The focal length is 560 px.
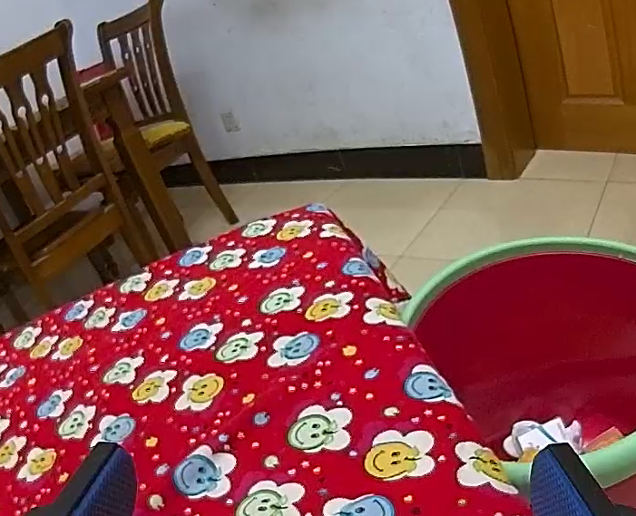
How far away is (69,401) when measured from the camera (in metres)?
0.42

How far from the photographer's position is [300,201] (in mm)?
2114

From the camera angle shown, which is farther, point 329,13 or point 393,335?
point 329,13

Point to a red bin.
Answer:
(569,348)

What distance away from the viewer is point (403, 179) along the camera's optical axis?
2.00 metres

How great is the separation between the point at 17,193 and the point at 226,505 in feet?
4.24

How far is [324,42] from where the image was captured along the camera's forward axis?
1871 millimetres

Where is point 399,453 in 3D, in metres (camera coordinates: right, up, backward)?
(0.043, -0.103, -0.280)

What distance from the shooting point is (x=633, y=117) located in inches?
61.79

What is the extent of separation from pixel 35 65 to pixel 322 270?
111.1 cm

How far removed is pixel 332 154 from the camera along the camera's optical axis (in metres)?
2.13

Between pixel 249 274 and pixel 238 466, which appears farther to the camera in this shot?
pixel 249 274

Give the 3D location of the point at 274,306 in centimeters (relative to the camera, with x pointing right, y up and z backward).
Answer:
(-3.5, -3.9, -44.6)

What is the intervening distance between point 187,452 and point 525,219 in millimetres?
1388

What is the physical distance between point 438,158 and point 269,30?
78.6cm

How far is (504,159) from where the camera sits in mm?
1724

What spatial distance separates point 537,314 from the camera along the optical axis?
471mm

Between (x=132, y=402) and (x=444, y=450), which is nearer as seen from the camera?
(x=444, y=450)
